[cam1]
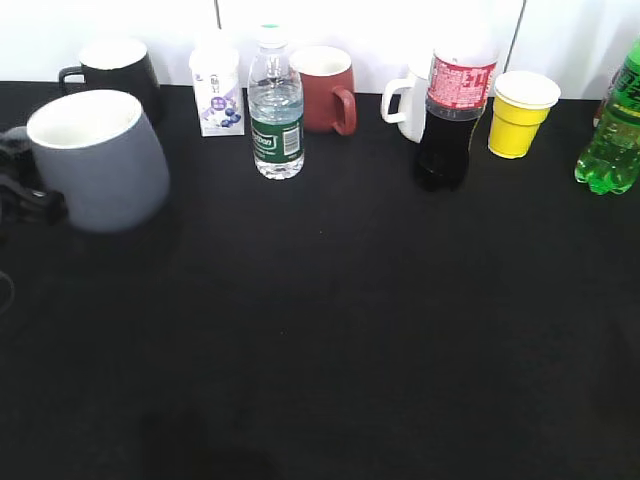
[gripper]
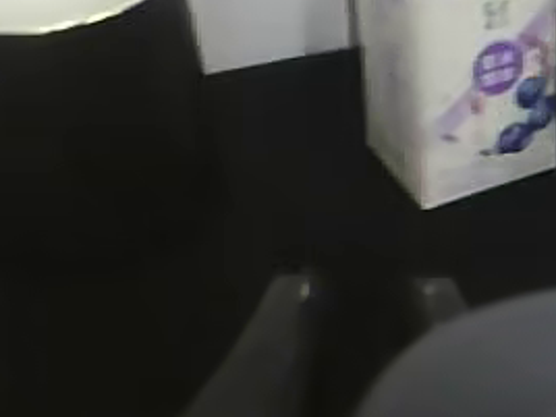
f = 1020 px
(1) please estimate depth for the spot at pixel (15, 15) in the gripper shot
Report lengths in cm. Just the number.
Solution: 34.3
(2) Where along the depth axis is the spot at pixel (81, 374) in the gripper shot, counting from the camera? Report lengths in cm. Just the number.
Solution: 29.3
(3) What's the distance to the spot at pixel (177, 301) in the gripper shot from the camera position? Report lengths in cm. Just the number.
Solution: 31.3
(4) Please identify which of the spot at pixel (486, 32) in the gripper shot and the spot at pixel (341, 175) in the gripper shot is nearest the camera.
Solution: spot at pixel (486, 32) in the gripper shot
